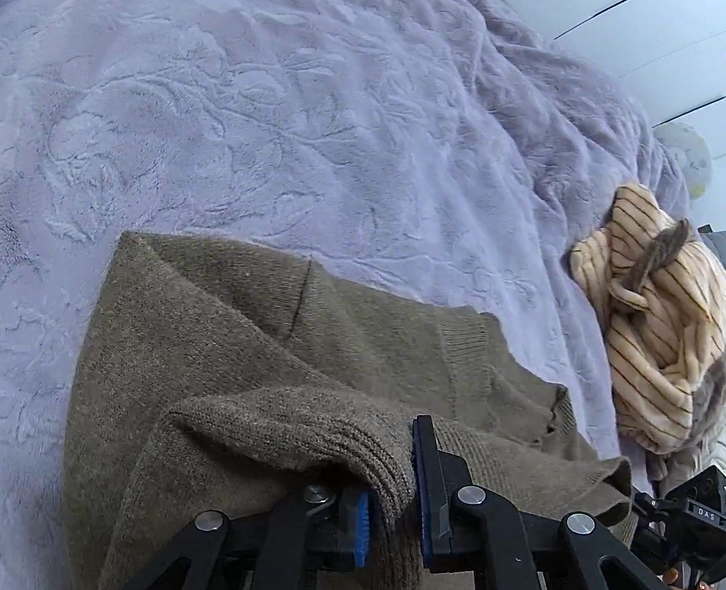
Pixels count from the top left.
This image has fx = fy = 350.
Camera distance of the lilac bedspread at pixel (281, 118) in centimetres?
About 17.1 cm.
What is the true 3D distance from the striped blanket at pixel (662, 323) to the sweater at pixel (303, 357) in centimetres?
The distance is about 39.3 cm.
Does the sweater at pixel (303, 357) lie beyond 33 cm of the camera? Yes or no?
No.
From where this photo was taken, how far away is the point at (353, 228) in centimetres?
18.0 cm or so.
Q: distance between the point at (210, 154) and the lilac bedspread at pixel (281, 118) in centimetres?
Roughly 4.8 cm.
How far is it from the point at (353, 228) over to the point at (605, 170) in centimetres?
Close to 38.8 cm.
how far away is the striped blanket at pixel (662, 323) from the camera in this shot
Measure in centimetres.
Close to 29.0 cm.
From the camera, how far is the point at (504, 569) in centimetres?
I'd say 4.3 cm.
